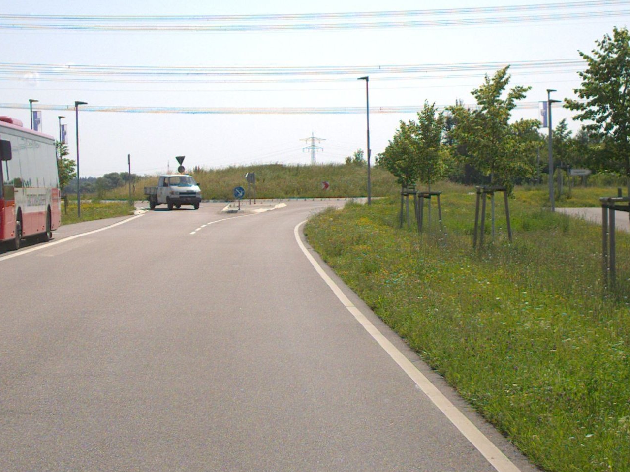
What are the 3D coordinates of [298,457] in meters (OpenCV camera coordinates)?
(-0.10, 1.23, 9.43)

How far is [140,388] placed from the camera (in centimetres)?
1240

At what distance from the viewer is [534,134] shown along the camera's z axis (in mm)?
37775

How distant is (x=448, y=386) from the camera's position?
42.0 feet

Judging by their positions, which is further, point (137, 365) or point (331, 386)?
point (137, 365)

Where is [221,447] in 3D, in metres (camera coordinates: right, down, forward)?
(-0.54, 1.21, 9.67)

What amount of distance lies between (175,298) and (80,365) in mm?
7762

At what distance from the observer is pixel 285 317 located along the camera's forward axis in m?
19.0

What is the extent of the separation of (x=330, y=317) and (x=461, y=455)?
9507 mm

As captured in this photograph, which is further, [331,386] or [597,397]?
[331,386]

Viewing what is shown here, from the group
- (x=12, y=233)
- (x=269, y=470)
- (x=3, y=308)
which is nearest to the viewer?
(x=269, y=470)

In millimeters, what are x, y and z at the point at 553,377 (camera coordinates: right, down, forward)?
(1562, 920, 11131)

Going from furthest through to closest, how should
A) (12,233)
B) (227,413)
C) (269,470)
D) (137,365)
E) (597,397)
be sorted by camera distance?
(12,233) → (137,365) → (227,413) → (597,397) → (269,470)

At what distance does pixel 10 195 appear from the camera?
3667 cm

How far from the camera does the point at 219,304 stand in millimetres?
20914

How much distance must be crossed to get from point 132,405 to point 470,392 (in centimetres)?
244

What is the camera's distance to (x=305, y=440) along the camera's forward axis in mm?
9975

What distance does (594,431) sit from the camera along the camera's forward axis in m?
9.00

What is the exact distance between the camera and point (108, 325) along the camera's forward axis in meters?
17.8

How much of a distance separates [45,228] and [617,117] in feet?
67.9

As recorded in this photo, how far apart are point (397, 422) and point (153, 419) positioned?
156 centimetres

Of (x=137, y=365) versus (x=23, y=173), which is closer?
(x=137, y=365)

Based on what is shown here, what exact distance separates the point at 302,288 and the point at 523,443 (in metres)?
14.1
